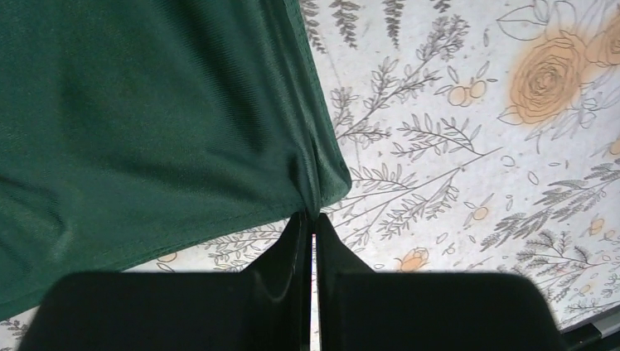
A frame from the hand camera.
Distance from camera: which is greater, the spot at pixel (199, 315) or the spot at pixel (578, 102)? the spot at pixel (578, 102)
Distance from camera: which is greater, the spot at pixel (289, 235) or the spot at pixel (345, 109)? the spot at pixel (345, 109)
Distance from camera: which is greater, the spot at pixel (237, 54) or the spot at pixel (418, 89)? the spot at pixel (418, 89)
